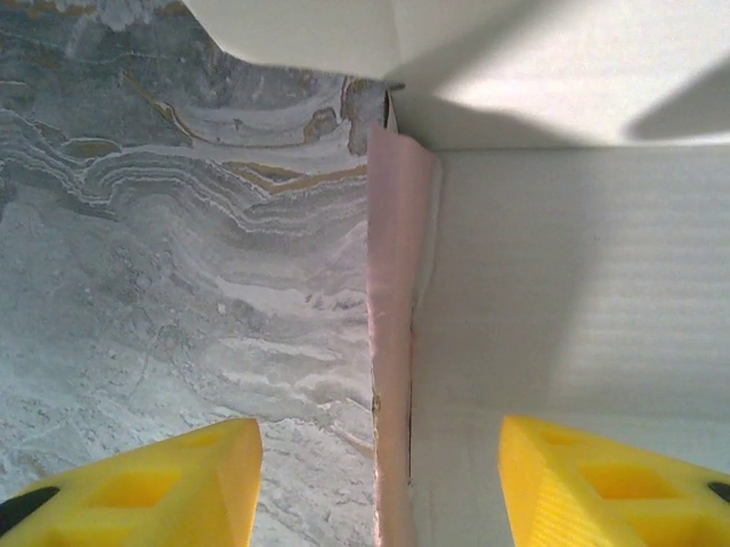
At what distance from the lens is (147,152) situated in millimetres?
121

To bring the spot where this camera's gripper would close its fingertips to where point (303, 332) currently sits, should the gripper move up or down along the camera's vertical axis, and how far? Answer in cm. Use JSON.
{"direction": "up", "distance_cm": 1.9}

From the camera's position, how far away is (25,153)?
0.411ft

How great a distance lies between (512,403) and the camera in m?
0.119

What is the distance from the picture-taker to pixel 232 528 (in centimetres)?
7.7

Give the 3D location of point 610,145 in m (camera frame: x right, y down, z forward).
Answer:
(0.058, -0.031, 0.107)

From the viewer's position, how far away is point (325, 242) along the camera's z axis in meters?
0.119

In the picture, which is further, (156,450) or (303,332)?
(303,332)

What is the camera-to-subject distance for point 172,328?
0.127 metres

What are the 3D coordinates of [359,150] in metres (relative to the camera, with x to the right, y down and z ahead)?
(-0.003, -0.032, 0.115)

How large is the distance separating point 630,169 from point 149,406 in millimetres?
146

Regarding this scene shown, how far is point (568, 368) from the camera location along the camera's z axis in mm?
116

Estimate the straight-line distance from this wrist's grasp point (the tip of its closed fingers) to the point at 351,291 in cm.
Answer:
4.1

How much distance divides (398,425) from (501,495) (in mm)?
37

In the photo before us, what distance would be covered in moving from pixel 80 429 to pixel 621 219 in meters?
0.164

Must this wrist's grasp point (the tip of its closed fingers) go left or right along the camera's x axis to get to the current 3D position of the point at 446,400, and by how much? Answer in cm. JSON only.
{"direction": "right", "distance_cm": 1.9}

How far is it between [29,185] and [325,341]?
0.096 meters

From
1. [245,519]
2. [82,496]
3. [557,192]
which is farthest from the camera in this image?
[557,192]

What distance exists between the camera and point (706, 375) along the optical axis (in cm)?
11.2

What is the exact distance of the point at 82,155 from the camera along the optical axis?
0.405 feet

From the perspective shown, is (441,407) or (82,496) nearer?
(82,496)

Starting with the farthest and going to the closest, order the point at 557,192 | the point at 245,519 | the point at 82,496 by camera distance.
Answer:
the point at 557,192
the point at 245,519
the point at 82,496

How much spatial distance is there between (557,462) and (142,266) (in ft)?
0.374

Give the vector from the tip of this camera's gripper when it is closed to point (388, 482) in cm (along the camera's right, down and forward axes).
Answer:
(0.3, 2.0, 2.4)

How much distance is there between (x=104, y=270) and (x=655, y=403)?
0.154 m

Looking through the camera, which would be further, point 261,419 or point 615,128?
point 261,419

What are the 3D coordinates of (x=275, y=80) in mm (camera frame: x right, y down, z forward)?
(-24, -50, 115)
